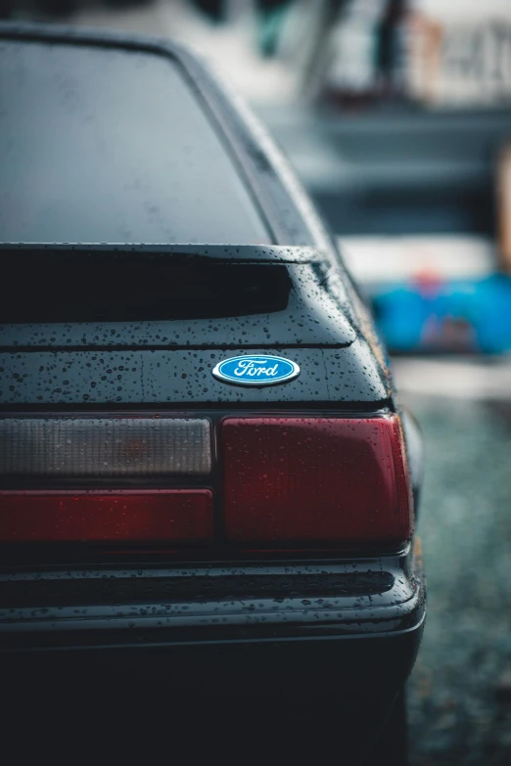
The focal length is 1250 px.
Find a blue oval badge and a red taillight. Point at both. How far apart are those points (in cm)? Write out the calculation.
Blue oval badge: pixel (255, 370), depth ~ 163.3 cm
Red taillight: pixel (315, 480), depth ~ 162.6 cm
Difference in the image plane ~ 16.3 cm
Depth difference = 163.3 - 162.6 = 0.7 cm
Total distance = sqrt(difference in the image plane**2 + depth difference**2) = sqrt(16.3**2 + 0.7**2) = 16.3 cm
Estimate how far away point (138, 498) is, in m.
1.600
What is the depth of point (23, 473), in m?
1.583
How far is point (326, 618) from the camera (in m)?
1.568
